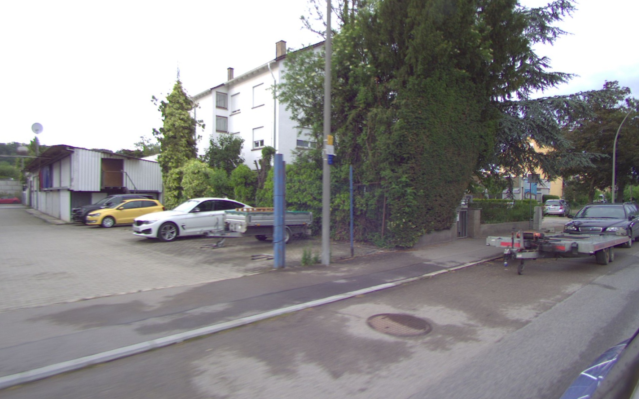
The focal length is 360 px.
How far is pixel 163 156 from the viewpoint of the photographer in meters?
22.3

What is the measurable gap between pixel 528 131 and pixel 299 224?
8.82 m

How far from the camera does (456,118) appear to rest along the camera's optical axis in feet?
35.3

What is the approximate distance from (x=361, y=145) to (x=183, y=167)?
14.1 metres

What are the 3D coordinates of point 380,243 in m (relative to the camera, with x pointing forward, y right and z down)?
(10.68, 1.80, 1.26)

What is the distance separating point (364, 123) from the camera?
38.6ft

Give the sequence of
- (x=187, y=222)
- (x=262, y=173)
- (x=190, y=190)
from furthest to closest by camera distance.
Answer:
(x=190, y=190) → (x=262, y=173) → (x=187, y=222)

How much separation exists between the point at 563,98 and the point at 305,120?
30.0 ft

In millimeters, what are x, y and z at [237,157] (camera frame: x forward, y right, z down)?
(21973, -5068, -2514)

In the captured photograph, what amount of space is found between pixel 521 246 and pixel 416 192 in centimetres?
319

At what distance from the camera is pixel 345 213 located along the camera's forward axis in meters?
12.2

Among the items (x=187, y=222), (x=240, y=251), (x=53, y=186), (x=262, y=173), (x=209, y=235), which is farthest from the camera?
(x=53, y=186)

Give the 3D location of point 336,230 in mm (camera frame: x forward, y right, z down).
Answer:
(12698, 592, 1058)

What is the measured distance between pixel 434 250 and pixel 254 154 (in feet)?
54.7

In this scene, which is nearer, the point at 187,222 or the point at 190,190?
the point at 187,222

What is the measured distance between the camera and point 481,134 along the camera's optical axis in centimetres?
1207

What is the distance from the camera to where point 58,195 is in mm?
26101

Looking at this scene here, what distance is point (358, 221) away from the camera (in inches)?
476

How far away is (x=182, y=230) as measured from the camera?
12.4 m

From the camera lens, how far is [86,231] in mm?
15800

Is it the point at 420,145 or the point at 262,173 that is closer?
the point at 420,145

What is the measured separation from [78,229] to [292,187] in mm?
11169

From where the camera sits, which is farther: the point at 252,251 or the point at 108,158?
the point at 108,158
